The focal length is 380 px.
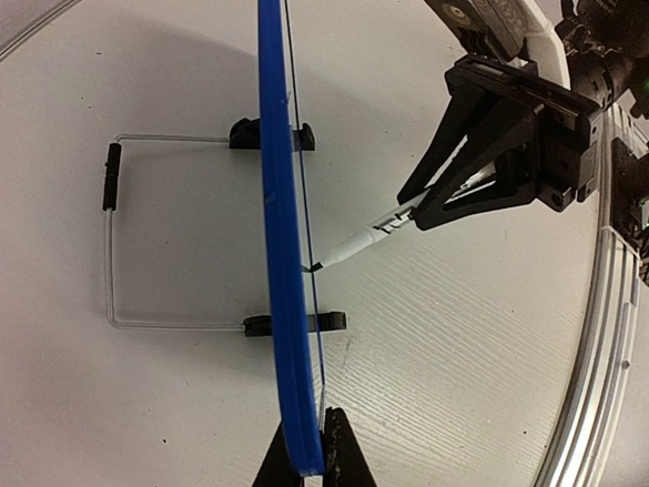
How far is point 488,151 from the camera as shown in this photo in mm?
169

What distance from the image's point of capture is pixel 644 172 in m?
0.41

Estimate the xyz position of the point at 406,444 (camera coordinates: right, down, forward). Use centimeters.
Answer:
(6.6, 16.0, 26.8)

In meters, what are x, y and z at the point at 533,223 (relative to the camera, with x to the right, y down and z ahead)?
(0.235, -0.021, 0.381)

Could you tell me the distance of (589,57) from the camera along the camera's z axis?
6.67 inches

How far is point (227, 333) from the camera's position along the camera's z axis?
261 millimetres

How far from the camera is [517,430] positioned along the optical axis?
29.6 cm

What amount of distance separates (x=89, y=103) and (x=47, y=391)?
0.25 m

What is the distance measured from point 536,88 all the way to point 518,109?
2.5cm

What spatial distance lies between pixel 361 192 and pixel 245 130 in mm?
114

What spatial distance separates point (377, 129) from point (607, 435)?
43.3 centimetres

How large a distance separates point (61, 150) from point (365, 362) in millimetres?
311

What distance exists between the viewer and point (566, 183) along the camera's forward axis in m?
0.18

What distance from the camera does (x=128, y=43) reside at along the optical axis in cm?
31.8

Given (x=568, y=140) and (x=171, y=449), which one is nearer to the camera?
(x=568, y=140)

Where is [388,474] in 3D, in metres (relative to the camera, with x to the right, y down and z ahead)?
(0.051, 0.181, 0.256)

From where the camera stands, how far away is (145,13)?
0.34m

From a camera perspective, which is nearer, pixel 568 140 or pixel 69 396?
pixel 568 140

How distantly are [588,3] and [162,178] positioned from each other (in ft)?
1.08

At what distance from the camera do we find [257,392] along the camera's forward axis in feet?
0.83

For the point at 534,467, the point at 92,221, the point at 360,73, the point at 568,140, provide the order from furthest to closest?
the point at 360,73, the point at 534,467, the point at 92,221, the point at 568,140

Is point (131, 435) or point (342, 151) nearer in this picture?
point (131, 435)

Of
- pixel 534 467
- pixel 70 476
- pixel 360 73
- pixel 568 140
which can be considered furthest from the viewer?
pixel 360 73
